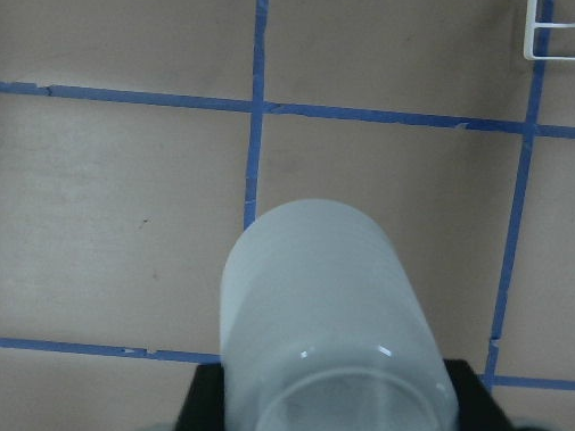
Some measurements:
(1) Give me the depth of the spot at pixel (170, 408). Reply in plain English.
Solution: Maybe 523mm.
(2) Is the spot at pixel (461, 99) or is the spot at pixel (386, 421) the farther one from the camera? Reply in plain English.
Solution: The farther one is the spot at pixel (461, 99).
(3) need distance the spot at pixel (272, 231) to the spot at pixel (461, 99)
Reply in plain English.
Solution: It comes to 336mm.
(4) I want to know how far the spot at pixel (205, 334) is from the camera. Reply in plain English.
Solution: I'd say 505mm.
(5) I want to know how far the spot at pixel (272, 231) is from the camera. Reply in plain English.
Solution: About 173mm from the camera.
